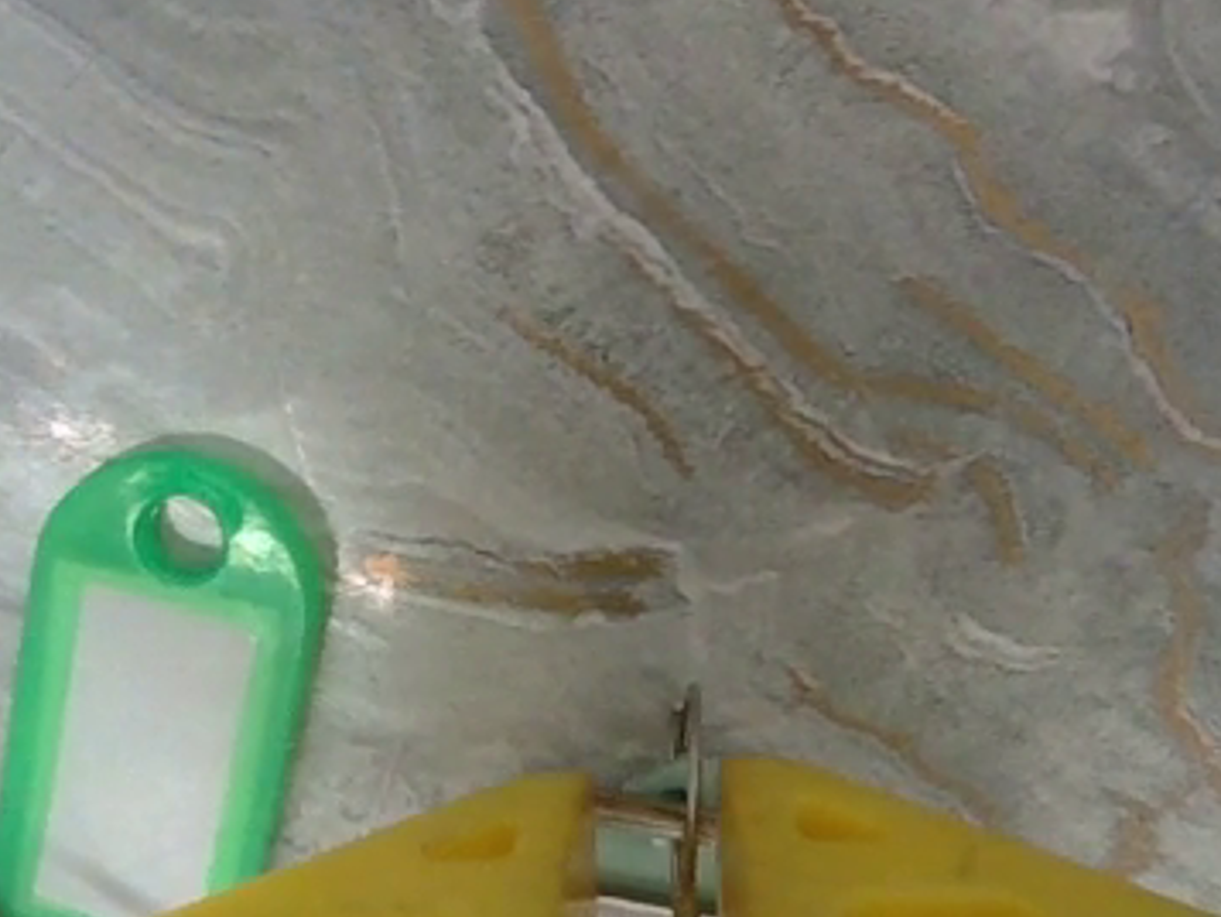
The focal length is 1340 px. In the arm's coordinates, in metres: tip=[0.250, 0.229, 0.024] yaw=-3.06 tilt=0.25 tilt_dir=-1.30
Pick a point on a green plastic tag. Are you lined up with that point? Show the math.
Green plastic tag: at (179, 579)
Spot straight below the gripper: (664, 749)
Gap right in the image ≈ -0.036 m
Gap up in the image ≈ 0.015 m
Image right, in the arm's axes = (cos(yaw), sin(yaw)) = (cos(-3.06), sin(-3.06)) = (-0.997, -0.082)
Image up, in the arm's axes = (-sin(yaw), cos(yaw)) = (0.082, -0.997)
Move = gap right * image right + gap up * image up = -0.036 * (-0.997, -0.082) + 0.015 * (0.082, -0.997) = (0.037, -0.012) m
New position = tip + move = (0.250, 0.229) + (0.037, -0.012) = (0.287, 0.217) m
Distance to move = sqrt(0.037^2 + (-0.012)^2) = 0.039 m
Lined up (within 0.02 m)? 0.039 >= 0.02, so no
